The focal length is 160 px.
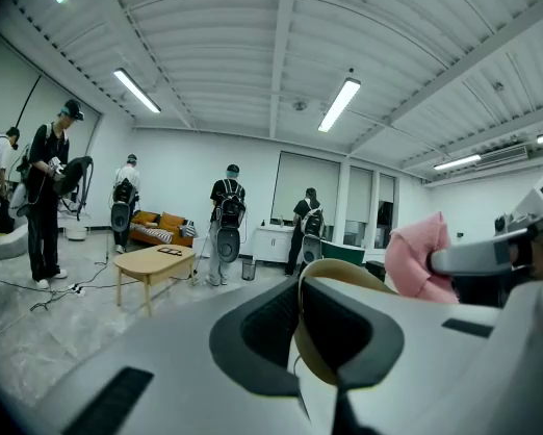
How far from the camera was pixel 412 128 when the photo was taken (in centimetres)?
185.9

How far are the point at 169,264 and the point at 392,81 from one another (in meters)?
3.22

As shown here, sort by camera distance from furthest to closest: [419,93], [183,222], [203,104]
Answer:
[183,222], [203,104], [419,93]

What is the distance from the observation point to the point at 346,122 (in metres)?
2.37

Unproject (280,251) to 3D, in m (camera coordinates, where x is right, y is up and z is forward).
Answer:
(0.159, -0.642, 2.958)

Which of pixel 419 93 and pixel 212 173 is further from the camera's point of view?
pixel 212 173

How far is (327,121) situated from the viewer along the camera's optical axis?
201.7 centimetres

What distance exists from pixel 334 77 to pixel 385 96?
0.81m

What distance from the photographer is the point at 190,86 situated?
2006mm

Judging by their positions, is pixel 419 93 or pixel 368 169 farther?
pixel 368 169

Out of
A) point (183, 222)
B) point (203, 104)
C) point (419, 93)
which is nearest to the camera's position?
point (419, 93)

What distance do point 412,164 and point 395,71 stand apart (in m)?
2.87

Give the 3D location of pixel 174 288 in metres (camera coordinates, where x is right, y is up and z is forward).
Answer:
(-1.182, -0.865, 1.727)

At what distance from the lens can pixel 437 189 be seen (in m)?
3.17

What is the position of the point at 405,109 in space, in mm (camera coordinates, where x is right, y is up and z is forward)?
(1872, 1531, 1436)

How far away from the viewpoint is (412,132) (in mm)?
1968

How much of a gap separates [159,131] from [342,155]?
4.74 m

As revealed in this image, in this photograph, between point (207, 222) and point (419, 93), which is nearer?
point (419, 93)

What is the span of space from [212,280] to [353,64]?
3229 millimetres

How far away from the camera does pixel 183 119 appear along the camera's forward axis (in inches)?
108.25

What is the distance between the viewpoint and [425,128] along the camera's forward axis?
1.71m

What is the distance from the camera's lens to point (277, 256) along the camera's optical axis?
2.96 meters

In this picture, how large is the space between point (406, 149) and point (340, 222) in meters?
2.36
